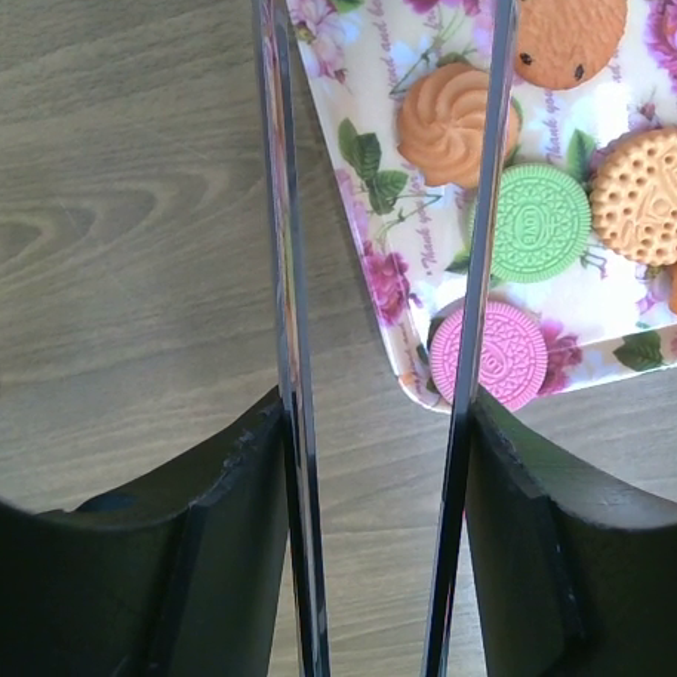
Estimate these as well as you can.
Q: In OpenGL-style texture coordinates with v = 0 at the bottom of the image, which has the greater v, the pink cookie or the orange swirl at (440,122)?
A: The orange swirl.
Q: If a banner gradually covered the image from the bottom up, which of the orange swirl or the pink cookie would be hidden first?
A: The pink cookie.
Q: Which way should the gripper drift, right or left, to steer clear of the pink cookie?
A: Left.
